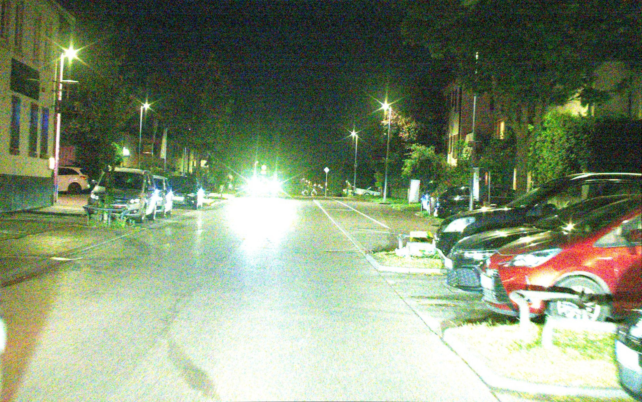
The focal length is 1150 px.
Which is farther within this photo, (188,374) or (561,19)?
(561,19)

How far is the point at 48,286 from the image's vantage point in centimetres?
1543

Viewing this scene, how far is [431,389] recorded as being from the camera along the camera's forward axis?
8.49 metres

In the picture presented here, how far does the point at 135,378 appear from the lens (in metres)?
8.83

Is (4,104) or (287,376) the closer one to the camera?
(287,376)

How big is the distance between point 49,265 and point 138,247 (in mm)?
5648

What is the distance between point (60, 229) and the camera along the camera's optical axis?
28097 mm

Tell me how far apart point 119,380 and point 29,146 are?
29925 millimetres

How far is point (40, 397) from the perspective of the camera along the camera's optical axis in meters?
7.99

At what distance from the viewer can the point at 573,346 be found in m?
9.82

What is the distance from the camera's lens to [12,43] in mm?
34587

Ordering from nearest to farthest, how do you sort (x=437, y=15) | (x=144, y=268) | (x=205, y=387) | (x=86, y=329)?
(x=205, y=387) → (x=86, y=329) → (x=144, y=268) → (x=437, y=15)

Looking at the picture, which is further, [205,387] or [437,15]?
[437,15]

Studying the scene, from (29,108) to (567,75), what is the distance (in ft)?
73.6

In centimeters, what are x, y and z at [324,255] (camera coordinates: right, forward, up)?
(12, 2348, -118)

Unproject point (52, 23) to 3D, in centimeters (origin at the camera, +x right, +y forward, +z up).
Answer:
(-931, 4009, 602)

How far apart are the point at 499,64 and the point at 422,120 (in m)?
54.1

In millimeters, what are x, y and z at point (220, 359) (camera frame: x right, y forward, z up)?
(-840, 9742, -1376)

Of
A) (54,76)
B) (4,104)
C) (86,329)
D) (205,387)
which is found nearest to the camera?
(205,387)

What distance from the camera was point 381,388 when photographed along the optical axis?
849 centimetres

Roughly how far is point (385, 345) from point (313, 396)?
2.63 m

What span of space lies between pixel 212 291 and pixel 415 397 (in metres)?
7.68

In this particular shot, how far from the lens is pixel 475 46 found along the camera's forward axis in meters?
21.3
